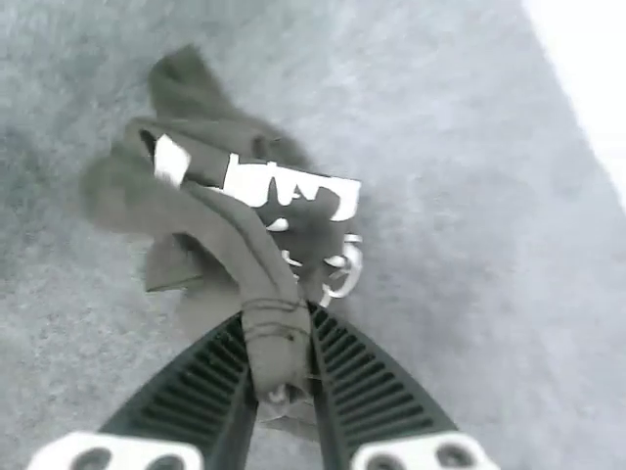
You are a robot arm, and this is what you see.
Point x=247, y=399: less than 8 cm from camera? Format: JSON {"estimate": false}
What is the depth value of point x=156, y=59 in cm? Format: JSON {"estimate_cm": 26.6}
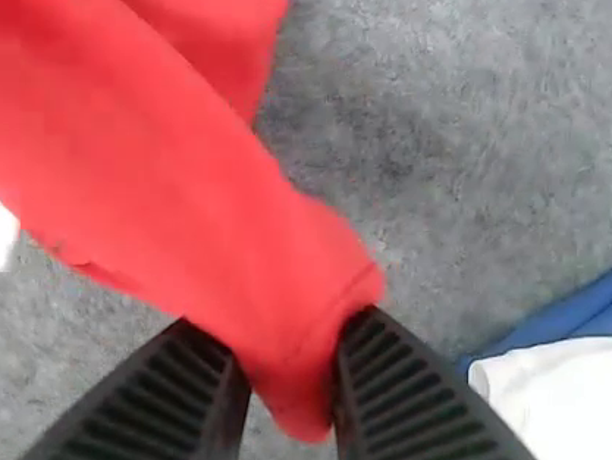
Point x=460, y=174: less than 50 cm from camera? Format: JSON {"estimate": true}
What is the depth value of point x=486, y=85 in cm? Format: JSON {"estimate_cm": 32.0}
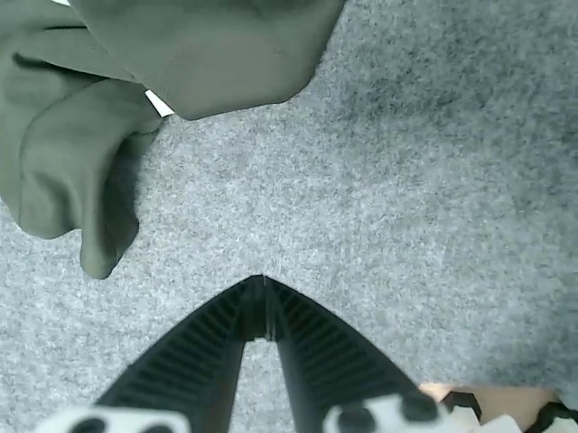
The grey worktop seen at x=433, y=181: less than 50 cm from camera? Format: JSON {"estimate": true}
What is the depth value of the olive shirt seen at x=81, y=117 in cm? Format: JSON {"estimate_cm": 17.4}
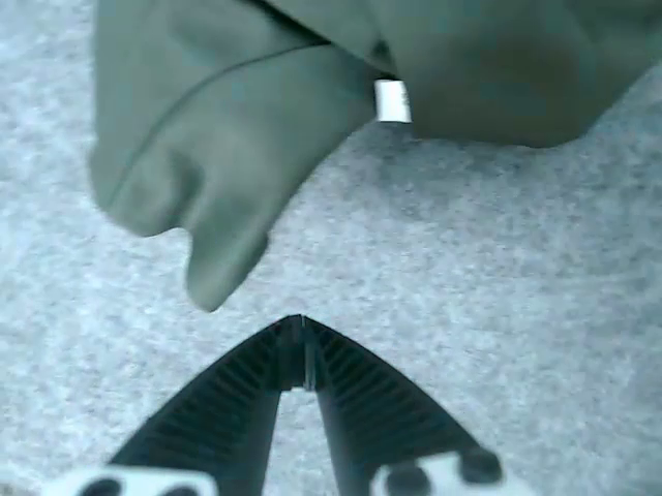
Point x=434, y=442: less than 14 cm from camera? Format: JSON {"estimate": true}
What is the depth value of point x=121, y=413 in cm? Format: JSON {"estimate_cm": 21.0}
